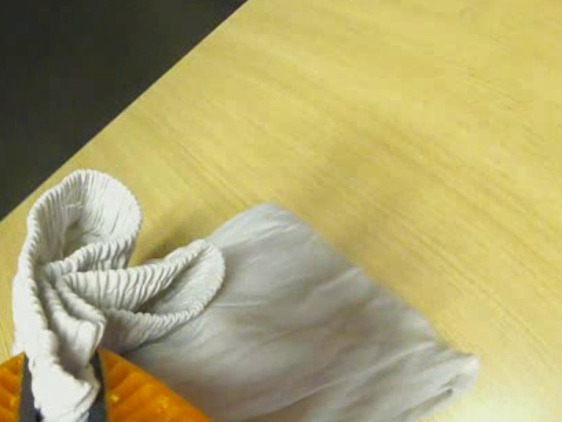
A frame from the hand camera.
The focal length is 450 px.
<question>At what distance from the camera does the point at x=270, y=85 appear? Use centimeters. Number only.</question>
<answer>43.1</answer>
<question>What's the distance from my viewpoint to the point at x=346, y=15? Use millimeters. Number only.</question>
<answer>447</answer>
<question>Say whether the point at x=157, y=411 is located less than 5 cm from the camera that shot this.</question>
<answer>no</answer>
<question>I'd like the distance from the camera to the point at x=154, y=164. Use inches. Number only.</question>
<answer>16.9</answer>
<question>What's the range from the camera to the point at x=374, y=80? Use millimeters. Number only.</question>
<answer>390</answer>
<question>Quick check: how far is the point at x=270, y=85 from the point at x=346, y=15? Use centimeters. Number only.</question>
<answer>13.6</answer>
